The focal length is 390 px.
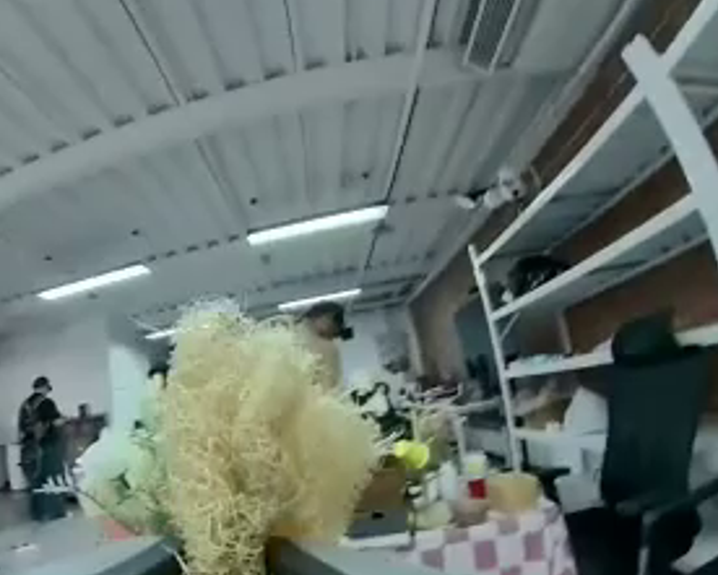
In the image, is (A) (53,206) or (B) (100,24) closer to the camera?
(B) (100,24)

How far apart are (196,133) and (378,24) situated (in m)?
1.202

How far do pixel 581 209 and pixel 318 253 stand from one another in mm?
2940

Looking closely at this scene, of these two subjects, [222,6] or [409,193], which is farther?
[409,193]

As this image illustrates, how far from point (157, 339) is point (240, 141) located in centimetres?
281.9

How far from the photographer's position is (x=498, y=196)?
2.681 metres

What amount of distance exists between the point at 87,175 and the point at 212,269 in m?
2.353

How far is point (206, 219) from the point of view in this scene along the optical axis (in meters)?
3.441

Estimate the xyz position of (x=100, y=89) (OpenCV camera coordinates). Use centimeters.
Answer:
(-133.9, -116.9, 178.6)

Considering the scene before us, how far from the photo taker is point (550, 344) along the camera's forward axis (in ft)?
10.108

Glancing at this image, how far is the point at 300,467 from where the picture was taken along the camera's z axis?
0.326ft

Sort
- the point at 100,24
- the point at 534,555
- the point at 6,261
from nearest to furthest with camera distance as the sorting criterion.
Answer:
the point at 534,555, the point at 100,24, the point at 6,261

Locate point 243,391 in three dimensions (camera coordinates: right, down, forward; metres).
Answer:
(-0.030, 0.028, 0.099)

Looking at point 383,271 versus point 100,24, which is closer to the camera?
point 100,24

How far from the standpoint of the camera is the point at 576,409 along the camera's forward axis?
2.157 m

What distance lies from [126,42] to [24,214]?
1.764m

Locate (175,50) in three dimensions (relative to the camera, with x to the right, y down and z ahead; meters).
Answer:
(-0.865, -1.283, 1.788)

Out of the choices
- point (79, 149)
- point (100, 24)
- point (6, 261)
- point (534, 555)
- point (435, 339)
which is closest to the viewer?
point (534, 555)

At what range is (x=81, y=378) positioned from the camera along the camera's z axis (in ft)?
11.931

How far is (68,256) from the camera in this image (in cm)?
316.3

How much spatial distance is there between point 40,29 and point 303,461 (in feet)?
7.381

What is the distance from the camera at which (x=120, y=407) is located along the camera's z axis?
3.703 metres

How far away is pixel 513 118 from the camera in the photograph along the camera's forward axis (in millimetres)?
3062
